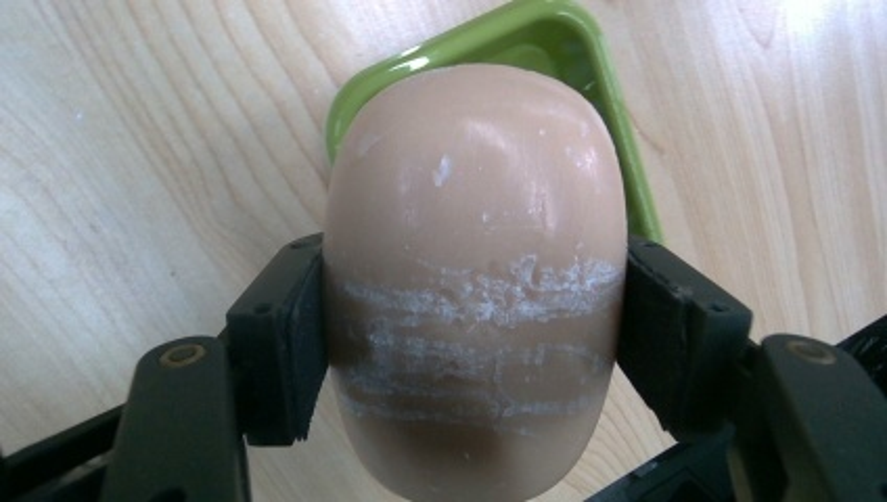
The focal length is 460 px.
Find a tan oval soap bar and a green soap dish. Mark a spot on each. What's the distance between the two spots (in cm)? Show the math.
Tan oval soap bar: at (475, 237), depth ≈ 6.8 cm
Green soap dish: at (536, 36), depth ≈ 14.4 cm
Difference across the image ≈ 7.1 cm
Depth difference = 14.4 − 6.8 = 7.6 cm
Total distance = √(difference across the image² + depth difference²) = √(7.1² + 7.6²) = 10.4 cm
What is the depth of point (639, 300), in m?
0.082
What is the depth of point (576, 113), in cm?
7.2
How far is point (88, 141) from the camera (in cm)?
14.8
